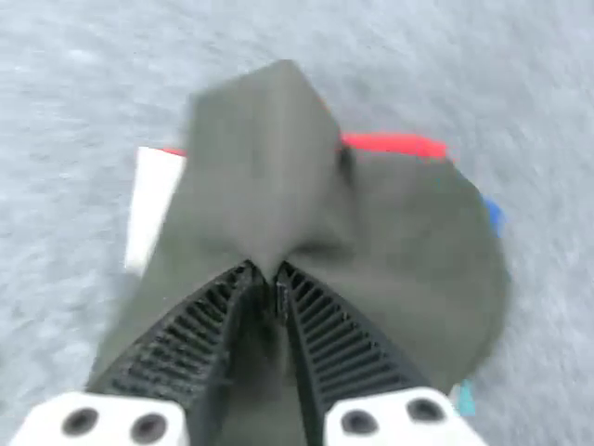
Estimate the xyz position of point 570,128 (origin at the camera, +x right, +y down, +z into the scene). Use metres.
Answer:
(0.182, -0.057, 0.275)

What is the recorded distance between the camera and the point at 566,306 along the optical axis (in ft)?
0.882

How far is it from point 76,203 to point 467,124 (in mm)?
248

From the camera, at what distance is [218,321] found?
4.15 inches

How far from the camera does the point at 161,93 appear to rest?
0.855ft

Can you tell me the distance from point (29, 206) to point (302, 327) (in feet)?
0.723

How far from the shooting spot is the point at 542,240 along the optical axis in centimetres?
26.9

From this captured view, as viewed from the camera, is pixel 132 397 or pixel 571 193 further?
pixel 571 193

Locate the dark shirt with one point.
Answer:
(399,242)

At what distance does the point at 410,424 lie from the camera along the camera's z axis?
7.3 centimetres

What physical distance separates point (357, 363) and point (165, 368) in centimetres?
4.1

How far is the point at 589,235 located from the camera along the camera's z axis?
0.271 metres

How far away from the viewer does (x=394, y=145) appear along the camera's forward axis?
0.841ft

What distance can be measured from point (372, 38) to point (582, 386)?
0.258m

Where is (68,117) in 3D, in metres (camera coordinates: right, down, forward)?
(-0.135, -0.060, 0.257)

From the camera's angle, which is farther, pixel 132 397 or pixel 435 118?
pixel 435 118

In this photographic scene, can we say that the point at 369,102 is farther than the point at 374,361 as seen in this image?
Yes

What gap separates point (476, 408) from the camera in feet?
0.853
